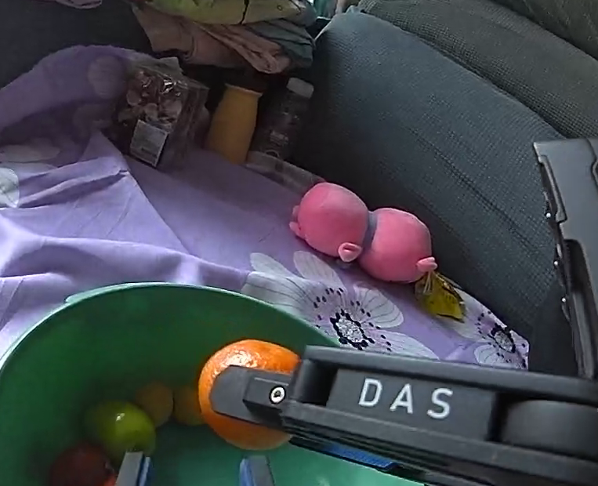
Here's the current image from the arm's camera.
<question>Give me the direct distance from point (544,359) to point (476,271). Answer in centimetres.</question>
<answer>17.0 cm.</answer>
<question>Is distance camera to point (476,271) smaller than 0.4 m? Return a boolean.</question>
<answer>False</answer>
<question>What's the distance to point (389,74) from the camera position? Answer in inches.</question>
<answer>30.2 in.</answer>
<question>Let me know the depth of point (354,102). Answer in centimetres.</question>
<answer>75.4 cm.</answer>
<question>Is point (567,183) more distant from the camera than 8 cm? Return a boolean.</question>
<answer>True</answer>
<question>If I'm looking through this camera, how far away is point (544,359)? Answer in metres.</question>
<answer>0.528 m.</answer>
